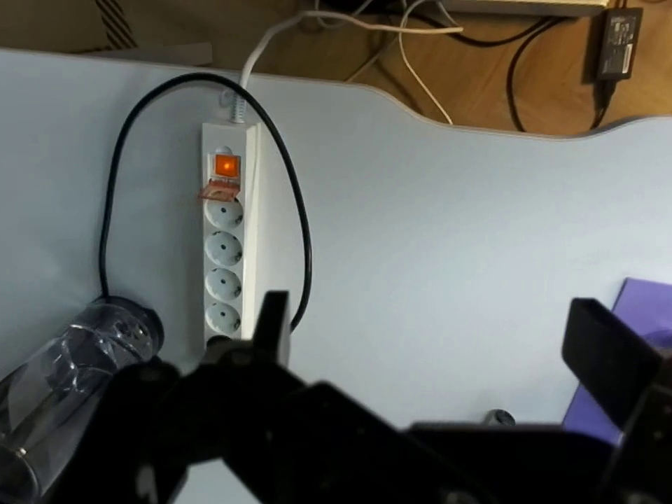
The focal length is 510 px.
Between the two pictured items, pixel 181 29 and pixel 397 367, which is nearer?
pixel 397 367

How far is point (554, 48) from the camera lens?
3.637 ft

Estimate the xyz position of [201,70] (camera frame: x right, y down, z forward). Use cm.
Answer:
(-13.0, -17.6, 49.7)

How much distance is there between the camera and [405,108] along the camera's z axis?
1.602 ft

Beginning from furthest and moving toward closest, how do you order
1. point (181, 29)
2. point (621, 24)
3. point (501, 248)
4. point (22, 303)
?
point (181, 29) > point (621, 24) > point (22, 303) > point (501, 248)

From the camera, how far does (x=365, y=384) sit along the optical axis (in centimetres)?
62.2

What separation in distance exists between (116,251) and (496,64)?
91.2 cm

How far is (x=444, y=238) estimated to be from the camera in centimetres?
53.1

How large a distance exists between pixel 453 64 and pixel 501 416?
0.82 m

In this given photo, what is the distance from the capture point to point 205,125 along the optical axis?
47.9 centimetres

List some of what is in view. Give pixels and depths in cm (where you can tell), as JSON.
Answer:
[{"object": "cover", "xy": [220, 191], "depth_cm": 50.5}, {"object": "black cable", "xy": [307, 248]}, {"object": "white cord", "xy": [238, 108]}, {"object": "power strip", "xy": [223, 232], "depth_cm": 52.3}]

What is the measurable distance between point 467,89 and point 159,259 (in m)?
0.85

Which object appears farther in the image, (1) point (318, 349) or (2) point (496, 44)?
(2) point (496, 44)

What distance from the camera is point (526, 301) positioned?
0.55 m

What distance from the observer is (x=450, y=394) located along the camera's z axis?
0.61m

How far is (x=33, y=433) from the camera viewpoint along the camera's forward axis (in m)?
0.46

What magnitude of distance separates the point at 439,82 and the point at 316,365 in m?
0.80

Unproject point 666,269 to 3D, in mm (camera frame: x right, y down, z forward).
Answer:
(327, 17, 511)
